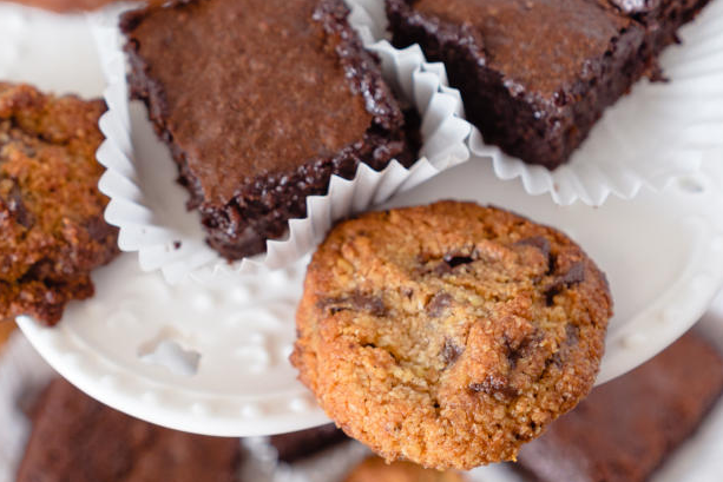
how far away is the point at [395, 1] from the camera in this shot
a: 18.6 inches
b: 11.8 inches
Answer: b
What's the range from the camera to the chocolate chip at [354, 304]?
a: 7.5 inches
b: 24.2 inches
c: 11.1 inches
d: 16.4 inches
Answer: c
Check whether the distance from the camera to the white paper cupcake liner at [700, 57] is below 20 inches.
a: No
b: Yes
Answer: b
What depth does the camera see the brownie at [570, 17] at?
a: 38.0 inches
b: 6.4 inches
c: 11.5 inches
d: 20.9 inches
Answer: c
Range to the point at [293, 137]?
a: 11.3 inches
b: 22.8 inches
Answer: a
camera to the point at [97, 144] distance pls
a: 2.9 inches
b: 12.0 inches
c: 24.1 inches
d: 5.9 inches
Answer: b
